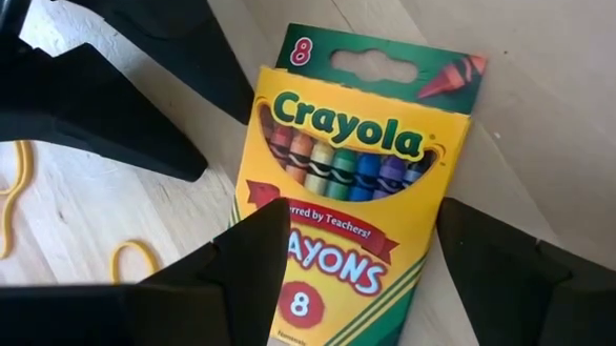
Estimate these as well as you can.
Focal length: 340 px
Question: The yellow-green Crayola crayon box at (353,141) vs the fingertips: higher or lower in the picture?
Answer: higher

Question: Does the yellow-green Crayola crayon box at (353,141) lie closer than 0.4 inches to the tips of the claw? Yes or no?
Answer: no

